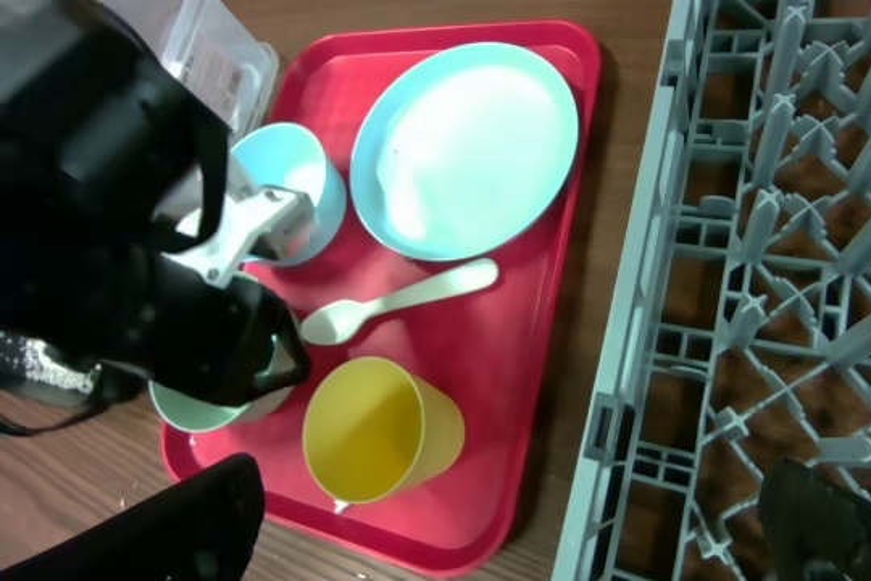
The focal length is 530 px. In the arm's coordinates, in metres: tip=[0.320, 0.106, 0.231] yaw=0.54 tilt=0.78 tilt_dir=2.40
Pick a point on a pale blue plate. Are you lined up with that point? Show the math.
Pale blue plate: pixel (463, 150)
Spot straight below the gripper: (605, 469)
Offset right in the picture ~ -0.108 m
Offset up in the picture ~ 0.235 m
Picture right, in the arm's axes = (cos(yaw), sin(yaw)) = (cos(0.54), sin(0.54)) = (0.858, 0.514)
Picture up, in the arm's axes = (-sin(yaw), cos(yaw)) = (-0.514, 0.858)
Move = offset right * picture right + offset up * picture up = -0.108 * (0.858, 0.514) + 0.235 * (-0.514, 0.858) = (-0.213, 0.146) m
Goal = tip + move = (0.320, 0.106) + (-0.213, 0.146) = (0.107, 0.252) m
Length of the move = sqrt((-0.213)**2 + 0.146**2) = 0.258 m
Lined up (within 0.02 m)? 0.258 >= 0.02, so no
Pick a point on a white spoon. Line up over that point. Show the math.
White spoon: pixel (331, 325)
Spot straight below the gripper: (605, 469)
Offset right in the picture ~ -0.208 m
Offset up in the picture ~ 0.100 m
Picture right, in the arm's axes = (cos(yaw), sin(yaw)) = (cos(0.54), sin(0.54)) = (0.858, 0.514)
Picture up, in the arm's axes = (-sin(yaw), cos(yaw)) = (-0.514, 0.858)
Move = offset right * picture right + offset up * picture up = -0.208 * (0.858, 0.514) + 0.100 * (-0.514, 0.858) = (-0.230, -0.021) m
Goal = tip + move = (0.320, 0.106) + (-0.230, -0.021) = (0.090, 0.085) m
Length of the move = sqrt((-0.230)**2 + (-0.021)**2) = 0.231 m
Lined up before moving (within 0.02 m)? 0.231 >= 0.02, so no
